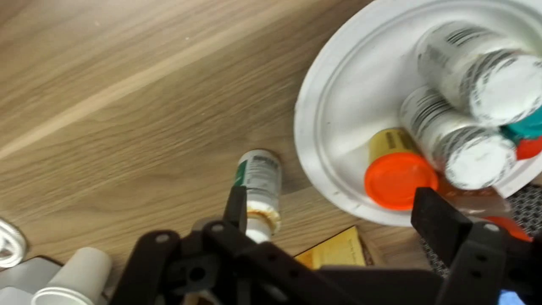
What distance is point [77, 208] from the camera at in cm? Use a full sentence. By my estimate, point [77, 208] is 33.9 cm from the camera.
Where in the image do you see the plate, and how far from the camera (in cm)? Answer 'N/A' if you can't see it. [349, 116], 26.4 cm
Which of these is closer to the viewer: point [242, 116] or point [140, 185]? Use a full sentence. From the camera's viewpoint, the closer of point [242, 116] and point [140, 185] is point [242, 116].
